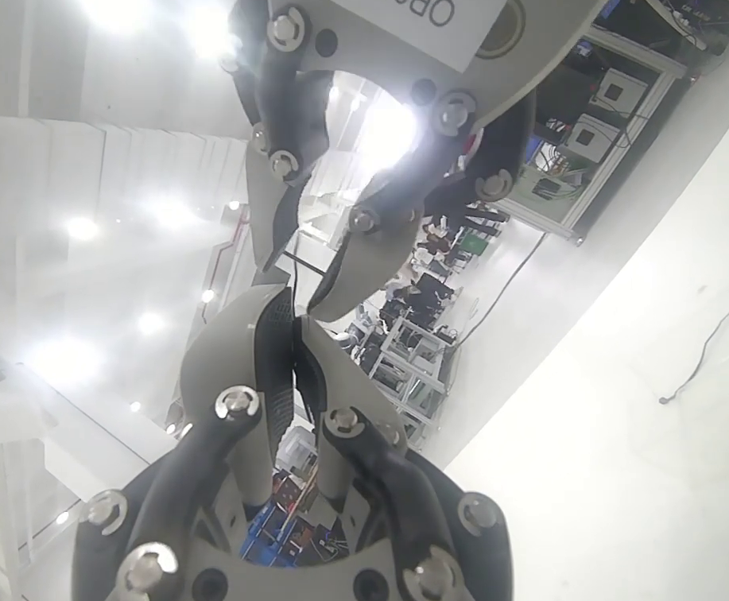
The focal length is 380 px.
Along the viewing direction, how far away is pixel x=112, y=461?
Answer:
It's about 367.5cm away.
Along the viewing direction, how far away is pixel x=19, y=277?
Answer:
It's about 294.5cm away.
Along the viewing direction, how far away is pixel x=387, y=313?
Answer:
It's about 534.4cm away.
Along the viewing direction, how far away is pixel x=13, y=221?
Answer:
It's about 264.6cm away.
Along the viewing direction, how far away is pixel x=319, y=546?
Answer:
It's about 382.5cm away.
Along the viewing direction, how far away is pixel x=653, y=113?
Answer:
It's about 282.2cm away.
